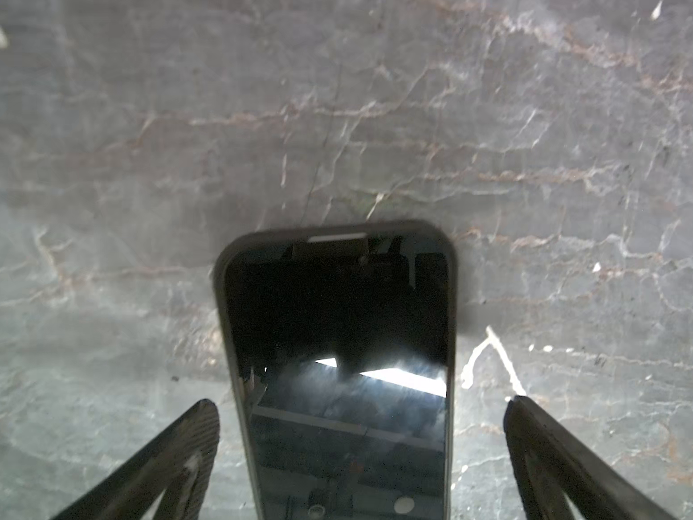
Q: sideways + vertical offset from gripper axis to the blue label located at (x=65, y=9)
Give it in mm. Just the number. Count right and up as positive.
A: No blue label in this image
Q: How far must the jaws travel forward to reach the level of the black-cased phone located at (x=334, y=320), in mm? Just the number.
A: 16
